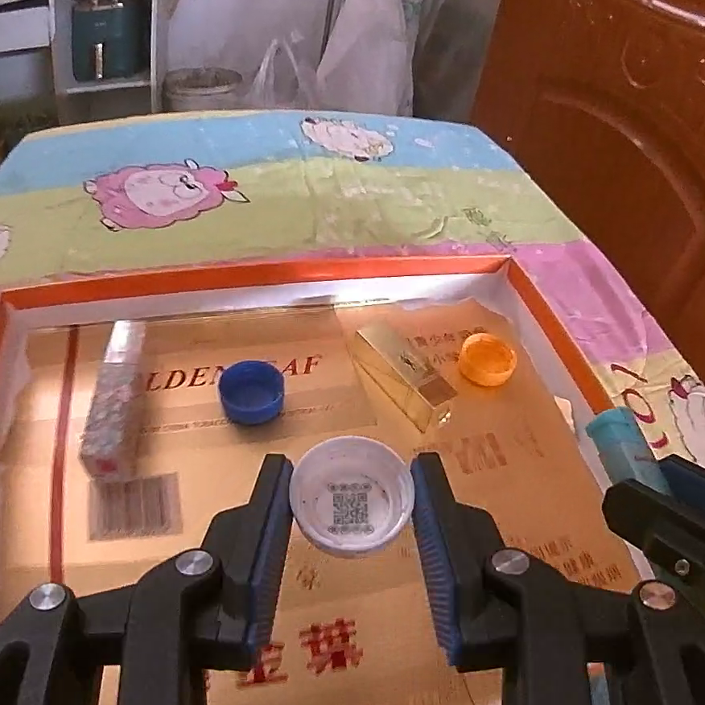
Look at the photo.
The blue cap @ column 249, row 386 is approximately 30mm in width.
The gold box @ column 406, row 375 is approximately 26mm in width.
